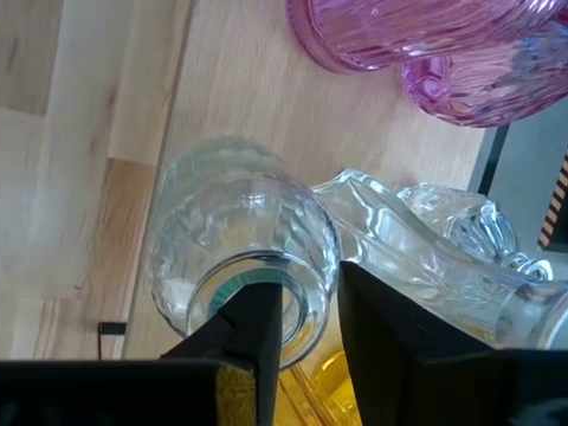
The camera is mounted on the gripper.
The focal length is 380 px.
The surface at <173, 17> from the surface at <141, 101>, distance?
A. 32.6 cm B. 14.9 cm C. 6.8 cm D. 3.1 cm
C
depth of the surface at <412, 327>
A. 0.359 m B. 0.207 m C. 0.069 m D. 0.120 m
C
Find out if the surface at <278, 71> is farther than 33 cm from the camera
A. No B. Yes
A
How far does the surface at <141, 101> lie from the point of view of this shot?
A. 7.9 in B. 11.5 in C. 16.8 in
B
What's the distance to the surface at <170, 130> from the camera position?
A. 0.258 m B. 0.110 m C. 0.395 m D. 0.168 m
D
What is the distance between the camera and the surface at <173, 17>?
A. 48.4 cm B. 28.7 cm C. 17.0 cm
B
